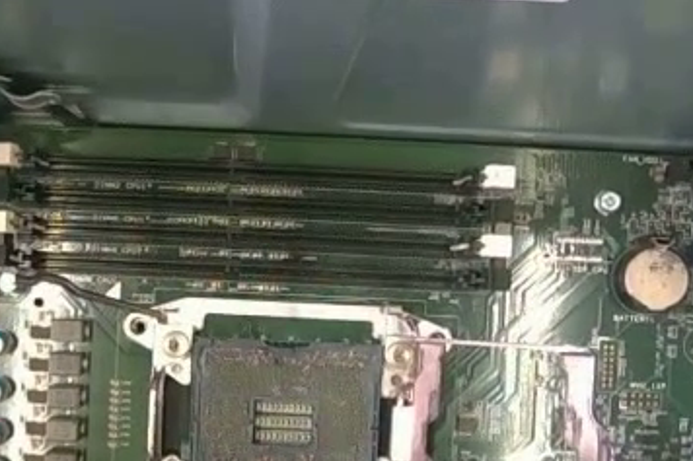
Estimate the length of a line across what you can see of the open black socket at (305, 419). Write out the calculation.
Actual size ~ 5.9 cm
Edges: (189, 416), (378, 422)
Size in the image = sqrt((378 - 189)**2 + (422 - 416)**2) = 189 px
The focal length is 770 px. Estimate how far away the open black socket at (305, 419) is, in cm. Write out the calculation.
Depth = focal length * actual size / size in the image = 770 * 5.9 / 189 = 24.0 cm
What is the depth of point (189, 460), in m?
0.24
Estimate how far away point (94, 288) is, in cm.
24.7
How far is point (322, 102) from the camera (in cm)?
21.7
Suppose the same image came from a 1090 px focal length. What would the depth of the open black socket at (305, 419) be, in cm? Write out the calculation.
Depth = focal length * actual size / size in the image = 1090 * 5.9 / 189 = 34.0 cm
